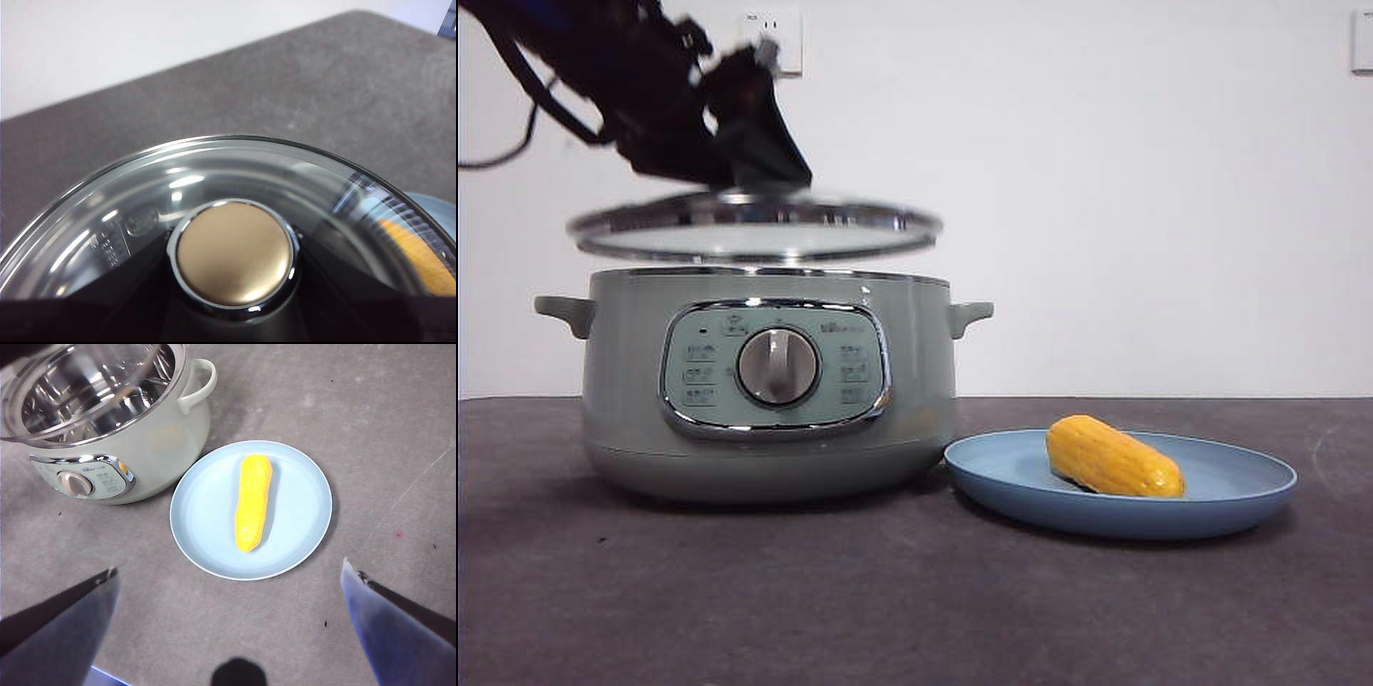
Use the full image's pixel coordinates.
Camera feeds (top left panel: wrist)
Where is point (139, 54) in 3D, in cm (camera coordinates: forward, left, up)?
(61.4, 17.8, 22.1)

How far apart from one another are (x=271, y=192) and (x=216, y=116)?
0.38 meters

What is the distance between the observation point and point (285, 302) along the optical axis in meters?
0.10

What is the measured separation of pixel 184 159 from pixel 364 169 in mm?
101

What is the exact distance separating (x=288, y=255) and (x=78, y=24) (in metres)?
0.56

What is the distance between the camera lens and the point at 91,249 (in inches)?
6.22

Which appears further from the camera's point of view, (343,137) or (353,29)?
(353,29)

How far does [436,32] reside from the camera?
1.35m

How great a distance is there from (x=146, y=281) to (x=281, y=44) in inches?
29.13

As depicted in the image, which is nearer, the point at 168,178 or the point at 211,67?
the point at 168,178

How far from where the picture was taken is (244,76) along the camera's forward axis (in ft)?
2.10

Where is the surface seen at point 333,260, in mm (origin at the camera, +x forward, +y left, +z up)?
(99, -31, -27)

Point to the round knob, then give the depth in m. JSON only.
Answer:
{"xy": [234, 254], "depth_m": 0.098}

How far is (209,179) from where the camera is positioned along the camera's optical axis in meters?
0.18

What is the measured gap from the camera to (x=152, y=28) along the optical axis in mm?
599

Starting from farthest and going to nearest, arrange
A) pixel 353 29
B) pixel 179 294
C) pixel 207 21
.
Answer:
pixel 353 29 → pixel 207 21 → pixel 179 294

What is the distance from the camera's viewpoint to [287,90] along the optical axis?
606 mm

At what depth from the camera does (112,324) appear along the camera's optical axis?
0.259ft
